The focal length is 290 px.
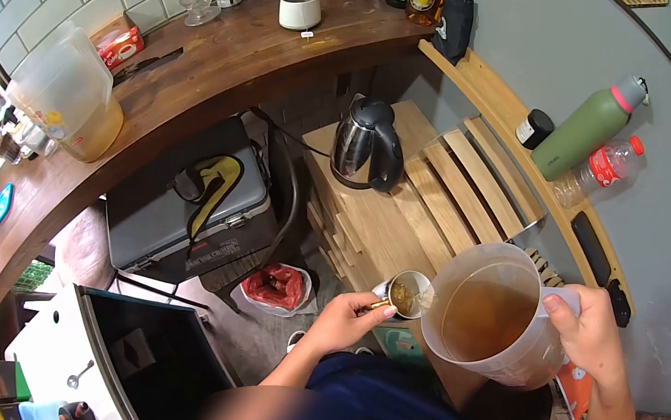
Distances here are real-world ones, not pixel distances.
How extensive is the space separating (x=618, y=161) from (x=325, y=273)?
1.336 meters

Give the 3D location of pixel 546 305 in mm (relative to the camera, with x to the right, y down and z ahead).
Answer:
(186, 79, 189)

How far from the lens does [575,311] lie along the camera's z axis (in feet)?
0.619

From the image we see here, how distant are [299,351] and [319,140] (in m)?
0.596

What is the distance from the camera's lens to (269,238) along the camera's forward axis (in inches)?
40.50

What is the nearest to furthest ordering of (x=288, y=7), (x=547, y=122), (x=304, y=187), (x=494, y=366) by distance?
1. (x=494, y=366)
2. (x=547, y=122)
3. (x=288, y=7)
4. (x=304, y=187)

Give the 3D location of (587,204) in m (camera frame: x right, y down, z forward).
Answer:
(0.506, -0.030, 0.406)

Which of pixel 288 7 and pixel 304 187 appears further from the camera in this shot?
pixel 304 187

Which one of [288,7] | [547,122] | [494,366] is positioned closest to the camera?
[494,366]

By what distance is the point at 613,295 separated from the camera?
1.130ft

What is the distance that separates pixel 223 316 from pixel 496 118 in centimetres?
145.2

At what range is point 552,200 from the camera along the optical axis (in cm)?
43.0

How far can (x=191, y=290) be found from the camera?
1360mm

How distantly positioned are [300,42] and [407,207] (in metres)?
0.477

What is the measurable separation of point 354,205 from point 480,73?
45.9 cm

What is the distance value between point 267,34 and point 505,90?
0.541 metres

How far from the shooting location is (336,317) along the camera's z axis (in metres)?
0.361

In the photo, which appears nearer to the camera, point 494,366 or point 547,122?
point 494,366

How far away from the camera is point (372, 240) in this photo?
27.61 inches

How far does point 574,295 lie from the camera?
19.3 cm

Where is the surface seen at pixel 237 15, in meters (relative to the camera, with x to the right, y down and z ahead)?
(-0.249, -0.495, 0.561)

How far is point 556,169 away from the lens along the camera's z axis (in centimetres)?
40.8
